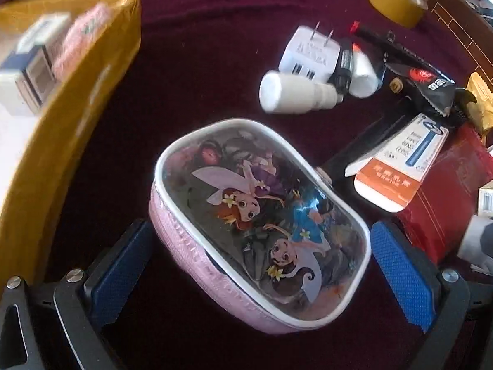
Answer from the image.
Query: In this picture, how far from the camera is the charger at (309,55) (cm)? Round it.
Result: 18cm
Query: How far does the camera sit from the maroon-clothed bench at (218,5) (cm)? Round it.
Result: 23cm
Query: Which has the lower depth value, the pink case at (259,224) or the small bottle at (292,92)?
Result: the pink case
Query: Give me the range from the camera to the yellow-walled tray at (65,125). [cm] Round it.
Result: 10cm
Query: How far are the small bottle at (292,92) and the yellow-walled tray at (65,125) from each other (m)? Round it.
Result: 0.13m
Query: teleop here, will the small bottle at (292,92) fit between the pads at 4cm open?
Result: yes
